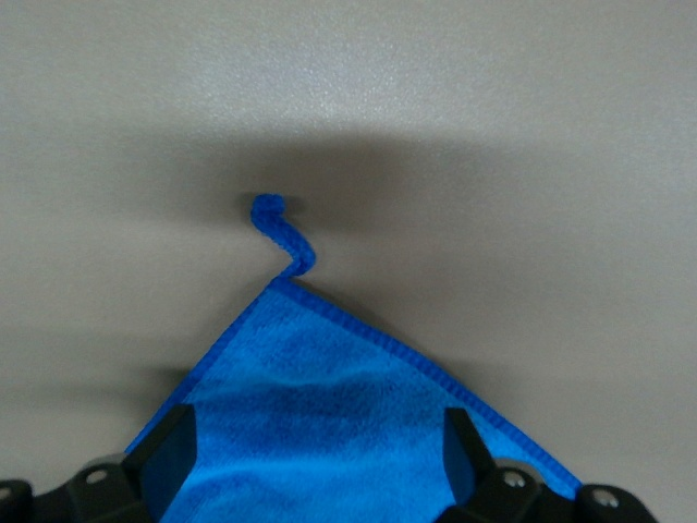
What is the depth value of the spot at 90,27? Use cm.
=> 13.5 cm.
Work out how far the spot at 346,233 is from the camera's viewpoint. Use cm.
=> 15.4 cm.
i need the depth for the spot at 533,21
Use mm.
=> 137 mm.
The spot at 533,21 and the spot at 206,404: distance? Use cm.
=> 17.9 cm.
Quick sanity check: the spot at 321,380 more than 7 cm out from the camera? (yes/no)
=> Yes.
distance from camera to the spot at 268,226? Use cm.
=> 14.8 cm.
